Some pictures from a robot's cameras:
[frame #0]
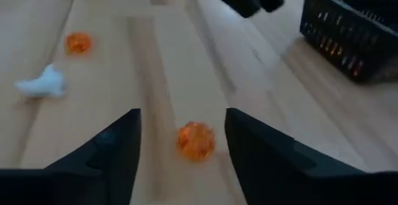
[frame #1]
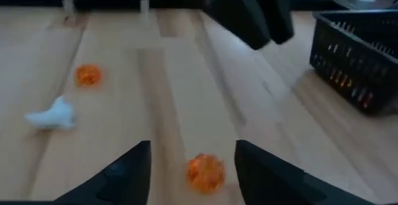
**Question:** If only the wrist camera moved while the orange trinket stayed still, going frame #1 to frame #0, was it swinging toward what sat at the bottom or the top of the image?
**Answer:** The bottom

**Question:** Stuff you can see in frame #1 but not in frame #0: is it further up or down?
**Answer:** Up

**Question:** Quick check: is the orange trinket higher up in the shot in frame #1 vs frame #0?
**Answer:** No

